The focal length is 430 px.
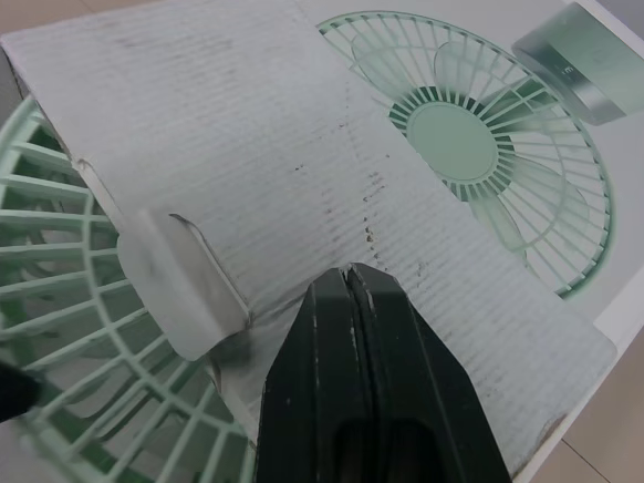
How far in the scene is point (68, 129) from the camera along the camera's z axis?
0.095m

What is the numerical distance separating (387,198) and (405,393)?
0.205 feet

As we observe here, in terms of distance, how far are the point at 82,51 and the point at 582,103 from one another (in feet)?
0.534

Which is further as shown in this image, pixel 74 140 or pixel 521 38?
pixel 521 38

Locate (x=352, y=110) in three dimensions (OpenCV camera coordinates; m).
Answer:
(0.009, -0.037, 0.125)

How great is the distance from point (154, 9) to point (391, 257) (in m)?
0.093

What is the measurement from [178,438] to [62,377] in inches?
1.03

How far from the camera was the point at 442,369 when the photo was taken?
0.065 meters

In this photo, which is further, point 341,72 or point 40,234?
point 341,72

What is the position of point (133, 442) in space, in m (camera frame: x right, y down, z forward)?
(-0.035, 0.037, 0.079)

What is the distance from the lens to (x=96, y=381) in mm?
87

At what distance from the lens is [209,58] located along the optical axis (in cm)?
11.7

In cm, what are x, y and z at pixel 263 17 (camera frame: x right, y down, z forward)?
(-1.8, -6.8, 13.0)

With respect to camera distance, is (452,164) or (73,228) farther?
(452,164)

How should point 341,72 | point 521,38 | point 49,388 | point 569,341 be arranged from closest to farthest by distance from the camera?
point 49,388 → point 569,341 → point 341,72 → point 521,38

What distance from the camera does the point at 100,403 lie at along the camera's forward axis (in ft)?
0.271

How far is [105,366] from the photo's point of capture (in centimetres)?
8.4

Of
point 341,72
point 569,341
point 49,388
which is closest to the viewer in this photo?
point 49,388

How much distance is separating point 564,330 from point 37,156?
0.436 feet

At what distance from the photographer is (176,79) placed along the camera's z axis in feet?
0.363

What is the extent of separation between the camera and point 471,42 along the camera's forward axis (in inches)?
6.16

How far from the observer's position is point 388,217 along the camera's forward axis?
0.112 meters

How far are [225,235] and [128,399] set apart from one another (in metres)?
0.038
